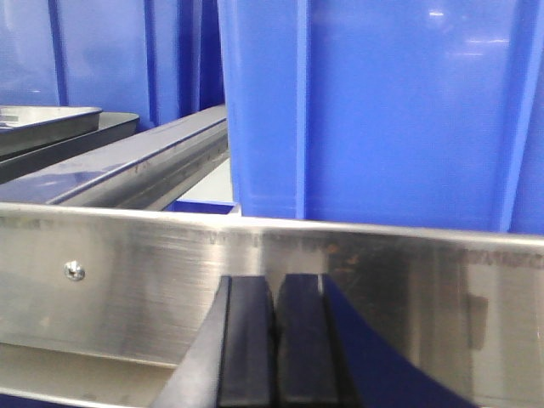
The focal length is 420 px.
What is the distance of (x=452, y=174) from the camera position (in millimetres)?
178

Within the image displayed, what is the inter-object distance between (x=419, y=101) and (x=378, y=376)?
12.6 cm

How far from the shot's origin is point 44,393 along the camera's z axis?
0.211 metres

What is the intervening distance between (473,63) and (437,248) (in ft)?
0.237

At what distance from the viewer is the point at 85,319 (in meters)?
0.188

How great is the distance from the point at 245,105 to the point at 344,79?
44mm

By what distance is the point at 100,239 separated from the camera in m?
0.173

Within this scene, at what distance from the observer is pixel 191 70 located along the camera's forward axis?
45.0 centimetres

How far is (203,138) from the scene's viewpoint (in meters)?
0.371

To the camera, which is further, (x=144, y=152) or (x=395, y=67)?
(x=144, y=152)

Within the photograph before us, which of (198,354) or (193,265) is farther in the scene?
(193,265)

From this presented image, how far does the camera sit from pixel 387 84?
169 mm

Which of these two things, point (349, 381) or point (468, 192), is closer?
point (349, 381)

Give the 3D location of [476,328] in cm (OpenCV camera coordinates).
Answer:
(8.1, 5.5, 16.7)

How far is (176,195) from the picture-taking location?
0.342 metres

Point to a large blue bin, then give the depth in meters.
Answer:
[382, 111], 0.173 meters

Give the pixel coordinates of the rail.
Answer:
(274, 286)

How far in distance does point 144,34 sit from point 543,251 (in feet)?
1.287

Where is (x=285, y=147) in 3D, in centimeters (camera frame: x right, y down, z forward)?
(0.6, -1.9, 18.8)
